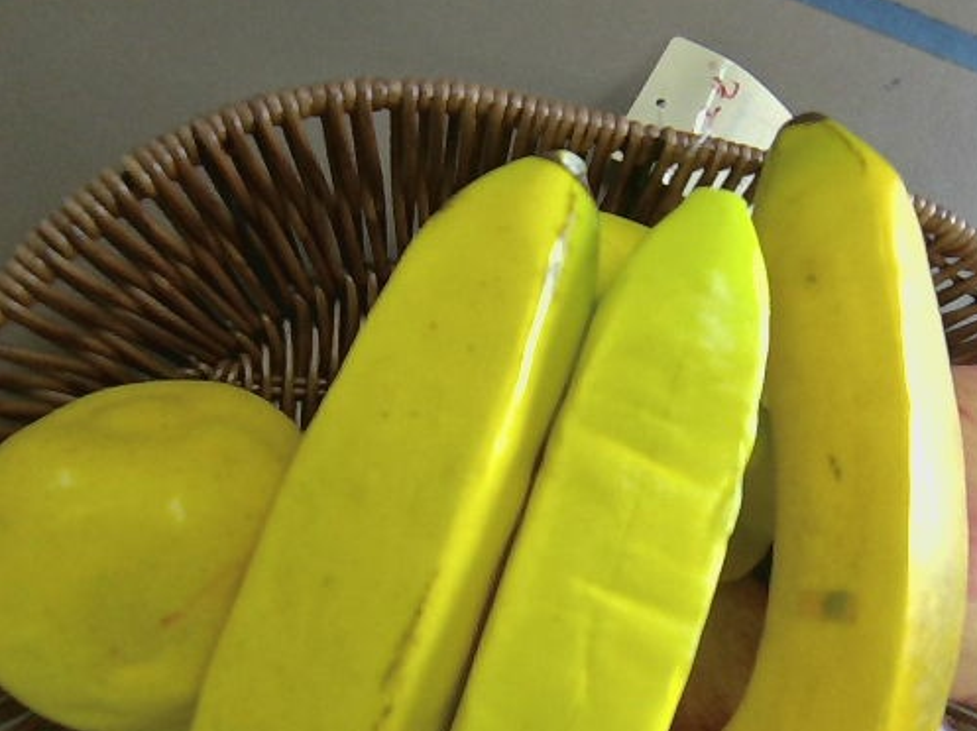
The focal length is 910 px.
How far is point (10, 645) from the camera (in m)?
0.158
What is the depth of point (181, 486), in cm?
16.1
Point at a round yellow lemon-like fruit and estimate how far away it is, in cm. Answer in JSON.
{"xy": [105, 535], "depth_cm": 15.6}
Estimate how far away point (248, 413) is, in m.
0.181
